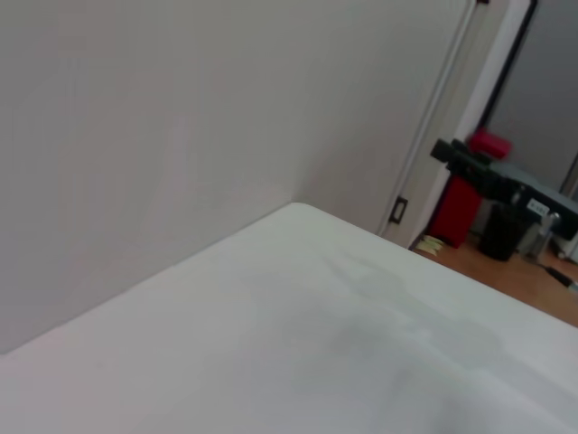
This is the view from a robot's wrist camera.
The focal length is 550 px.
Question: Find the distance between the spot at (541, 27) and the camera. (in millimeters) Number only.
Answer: 2439

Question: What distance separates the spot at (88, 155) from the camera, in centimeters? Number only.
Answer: 38.6

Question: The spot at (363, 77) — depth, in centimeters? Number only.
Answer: 83.9

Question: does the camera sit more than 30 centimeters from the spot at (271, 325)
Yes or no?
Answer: yes

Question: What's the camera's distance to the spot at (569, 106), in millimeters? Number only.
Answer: 2494

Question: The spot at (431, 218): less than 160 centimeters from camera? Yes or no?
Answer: no

